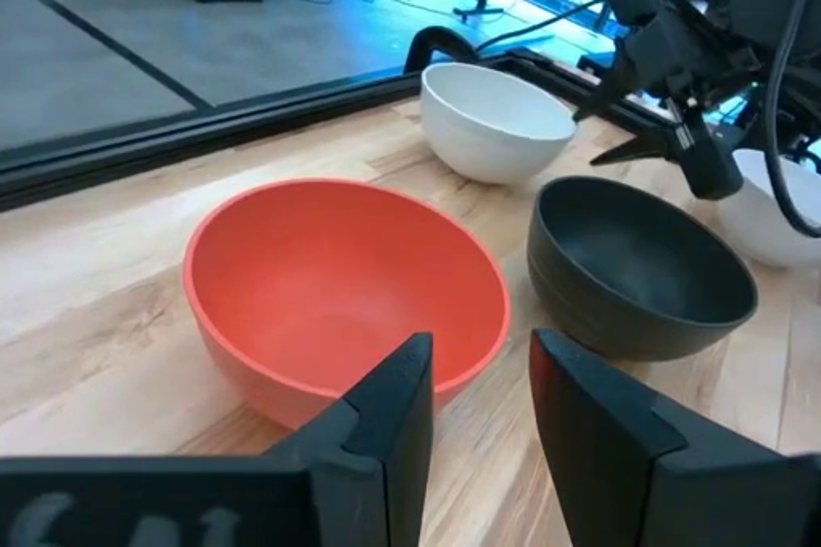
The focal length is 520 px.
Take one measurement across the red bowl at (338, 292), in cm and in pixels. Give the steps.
True size ≈ 14.6 cm
Edge pixels: (195, 319), (499, 272)
Size in pixels = √((499 - 195)² + (319 - 272)²) = 308 px
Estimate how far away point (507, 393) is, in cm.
30.4
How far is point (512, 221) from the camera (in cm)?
45.7
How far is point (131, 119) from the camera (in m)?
1.986
